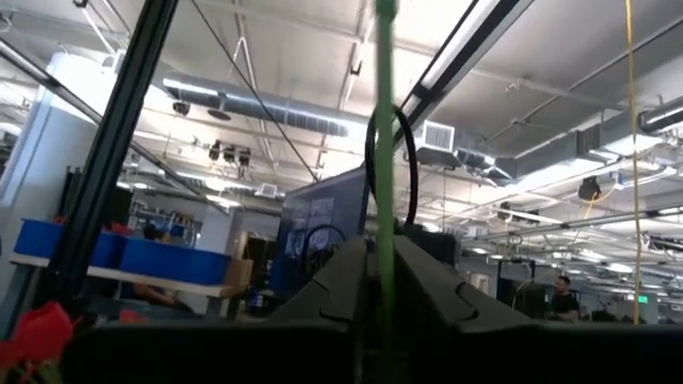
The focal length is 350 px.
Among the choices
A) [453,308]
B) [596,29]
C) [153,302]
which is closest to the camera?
[453,308]

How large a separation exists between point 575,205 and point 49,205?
5692 mm

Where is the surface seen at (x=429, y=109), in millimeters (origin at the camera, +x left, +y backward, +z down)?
(-508, -2093, -511)

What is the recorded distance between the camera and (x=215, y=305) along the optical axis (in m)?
2.158

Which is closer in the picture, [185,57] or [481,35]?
[481,35]

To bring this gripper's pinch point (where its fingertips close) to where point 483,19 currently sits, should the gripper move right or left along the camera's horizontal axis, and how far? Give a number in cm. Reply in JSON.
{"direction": "right", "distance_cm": 53.8}

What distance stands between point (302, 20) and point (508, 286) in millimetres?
3838

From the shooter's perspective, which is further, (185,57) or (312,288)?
(185,57)

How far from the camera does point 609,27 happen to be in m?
2.157

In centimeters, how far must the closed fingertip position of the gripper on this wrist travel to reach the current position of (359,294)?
3.9

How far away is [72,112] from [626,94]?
5.077 m

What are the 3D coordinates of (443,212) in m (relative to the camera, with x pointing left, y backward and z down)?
(-1.329, -4.701, 0.269)

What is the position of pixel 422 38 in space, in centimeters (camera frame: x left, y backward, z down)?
(-57.0, -257.2, -115.9)

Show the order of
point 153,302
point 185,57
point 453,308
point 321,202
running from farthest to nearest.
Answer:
point 185,57, point 153,302, point 321,202, point 453,308

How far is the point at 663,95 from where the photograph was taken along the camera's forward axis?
2.576 meters

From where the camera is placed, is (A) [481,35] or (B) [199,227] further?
(B) [199,227]

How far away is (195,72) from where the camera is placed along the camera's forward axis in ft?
11.239

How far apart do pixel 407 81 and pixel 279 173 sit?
2.401 meters

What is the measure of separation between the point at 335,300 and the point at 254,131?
173.03 inches

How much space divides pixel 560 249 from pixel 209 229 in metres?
4.501

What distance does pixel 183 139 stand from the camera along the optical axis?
14.908 ft

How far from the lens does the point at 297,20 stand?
2.650 m

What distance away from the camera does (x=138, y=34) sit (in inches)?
20.50

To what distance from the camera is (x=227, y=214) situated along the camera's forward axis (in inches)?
178.90

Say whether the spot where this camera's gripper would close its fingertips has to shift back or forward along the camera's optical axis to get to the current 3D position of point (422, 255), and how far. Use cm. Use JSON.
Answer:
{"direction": "back", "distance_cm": 2.0}

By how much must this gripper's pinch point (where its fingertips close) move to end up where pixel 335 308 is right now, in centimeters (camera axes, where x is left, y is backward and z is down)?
(1.2, 4.7, 0.2)

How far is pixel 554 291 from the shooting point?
3.906 metres
